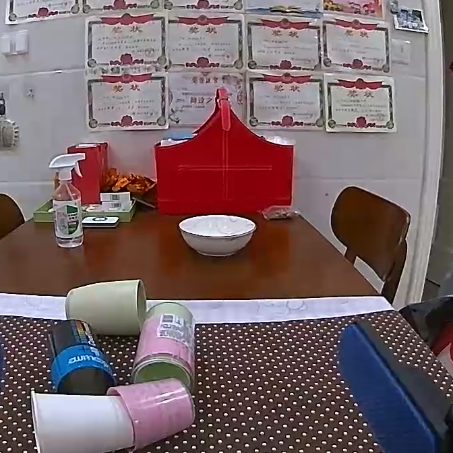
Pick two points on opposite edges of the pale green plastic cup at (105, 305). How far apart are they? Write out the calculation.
Physical size ~ 7.4 cm
Edge pixels: (104, 282), (108, 336)
Size in pixels = sqrt((108 - 104)**2 + (336 - 282)**2) = 54 px
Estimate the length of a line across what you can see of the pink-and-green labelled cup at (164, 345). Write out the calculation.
Physical size ~ 6.5 cm
Edge pixels: (138, 340), (195, 351)
Size in pixels = sqrt((195 - 138)**2 + (351 - 340)**2) = 58 px
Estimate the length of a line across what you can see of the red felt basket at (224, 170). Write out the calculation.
Physical size ~ 41.3 cm
Edge pixels: (154, 154), (293, 149)
Size in pixels = sqrt((293 - 154)**2 + (154 - 149)**2) = 139 px
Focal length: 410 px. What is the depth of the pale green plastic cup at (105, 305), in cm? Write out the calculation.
Distance = focal length * physical size / size in pixels = 410 * 7.4 / 54 = 56.2 cm
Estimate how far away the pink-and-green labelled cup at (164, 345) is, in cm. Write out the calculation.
Distance = focal length * physical size / size in pixels = 410 * 6.5 / 58 = 45.9 cm
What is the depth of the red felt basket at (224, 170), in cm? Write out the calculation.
Distance = focal length * physical size / size in pixels = 410 * 41.3 / 139 = 121.8 cm
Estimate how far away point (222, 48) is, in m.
1.30
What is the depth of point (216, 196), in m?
1.23
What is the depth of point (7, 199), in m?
1.21
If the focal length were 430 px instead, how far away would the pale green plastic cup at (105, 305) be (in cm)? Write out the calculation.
Distance = focal length * physical size / size in pixels = 430 * 7.4 / 54 = 58.9 cm
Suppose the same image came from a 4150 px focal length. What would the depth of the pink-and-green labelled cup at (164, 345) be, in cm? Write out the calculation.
Distance = focal length * physical size / size in pixels = 4150 * 6.5 / 58 = 465.1 cm
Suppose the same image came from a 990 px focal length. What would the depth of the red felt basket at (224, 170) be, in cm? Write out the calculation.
Distance = focal length * physical size / size in pixels = 990 * 41.3 / 139 = 294.2 cm
